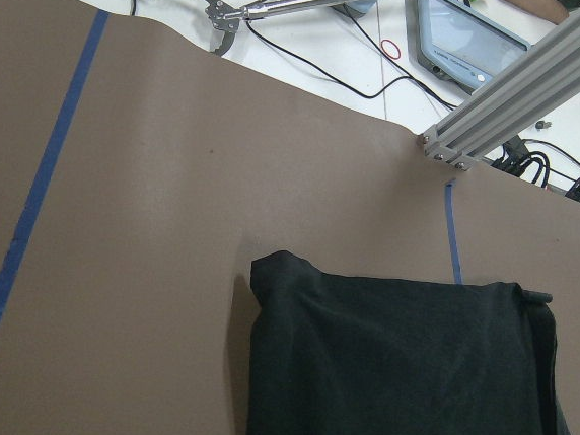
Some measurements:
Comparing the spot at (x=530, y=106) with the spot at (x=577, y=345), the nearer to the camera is the spot at (x=530, y=106).
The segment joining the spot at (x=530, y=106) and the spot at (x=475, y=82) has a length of 40 cm.
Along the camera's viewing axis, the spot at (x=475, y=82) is 84 cm out.
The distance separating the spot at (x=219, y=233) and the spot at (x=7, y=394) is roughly 18 cm.
